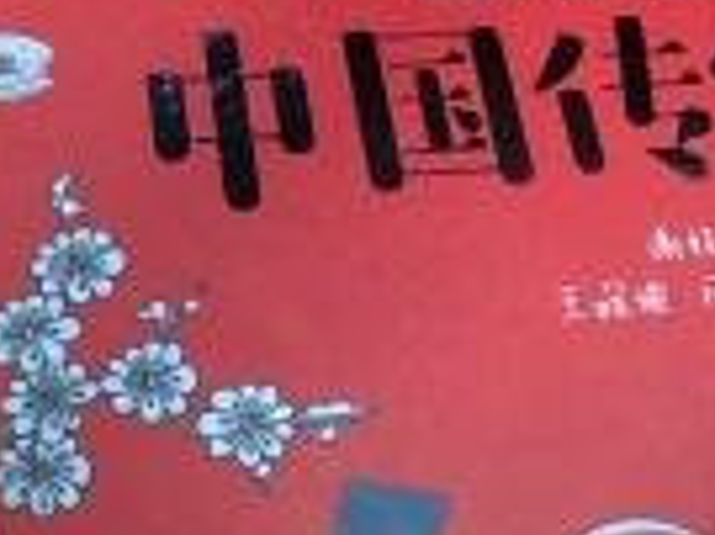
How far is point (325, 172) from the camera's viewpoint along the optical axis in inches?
3.82

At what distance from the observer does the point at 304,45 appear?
0.332 ft

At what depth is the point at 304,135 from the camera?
9.8 cm

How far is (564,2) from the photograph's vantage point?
0.108 meters

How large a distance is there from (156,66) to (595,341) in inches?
1.71

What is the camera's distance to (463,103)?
4.01 inches

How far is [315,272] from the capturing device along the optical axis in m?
0.094

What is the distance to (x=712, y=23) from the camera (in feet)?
0.361

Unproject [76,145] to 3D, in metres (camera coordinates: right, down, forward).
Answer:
(-0.023, -0.010, 0.094)

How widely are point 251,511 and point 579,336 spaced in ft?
0.100

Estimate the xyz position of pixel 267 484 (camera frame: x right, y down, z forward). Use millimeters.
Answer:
(-7, 16, 87)

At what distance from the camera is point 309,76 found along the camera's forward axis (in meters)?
0.100

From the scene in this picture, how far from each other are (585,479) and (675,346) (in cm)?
1.4

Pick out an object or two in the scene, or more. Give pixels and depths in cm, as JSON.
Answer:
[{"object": "cover", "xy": [500, 283], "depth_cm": 9.6}]

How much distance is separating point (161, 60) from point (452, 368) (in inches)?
1.41
